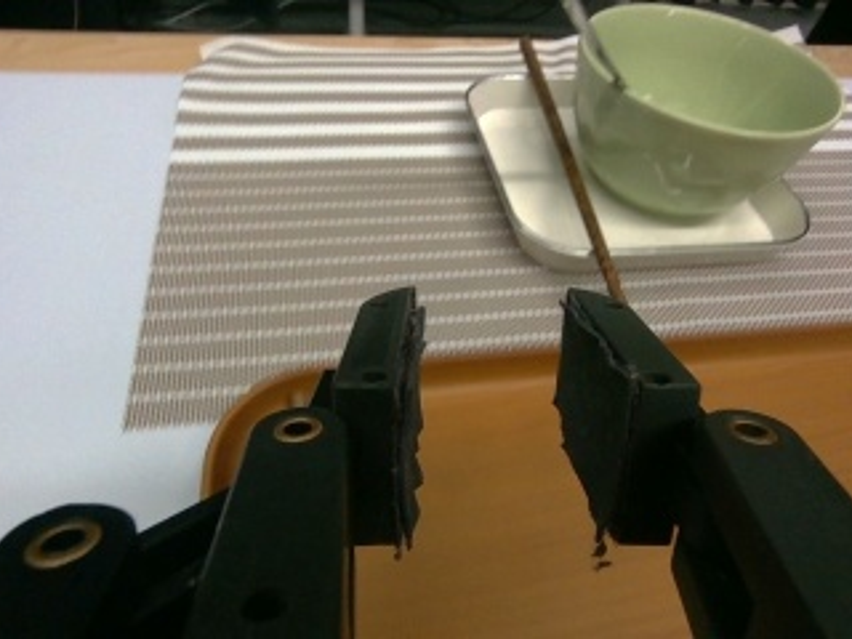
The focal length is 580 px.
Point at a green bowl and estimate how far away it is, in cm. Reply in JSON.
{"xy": [728, 105], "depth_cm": 30.9}
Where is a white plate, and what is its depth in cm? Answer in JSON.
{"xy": [741, 235], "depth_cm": 28.6}
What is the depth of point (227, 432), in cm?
18.2
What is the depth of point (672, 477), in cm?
7.6
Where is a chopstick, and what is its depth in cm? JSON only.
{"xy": [611, 275], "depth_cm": 23.2}
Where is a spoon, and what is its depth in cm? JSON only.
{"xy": [600, 49], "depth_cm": 27.1}
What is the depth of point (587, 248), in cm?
25.2
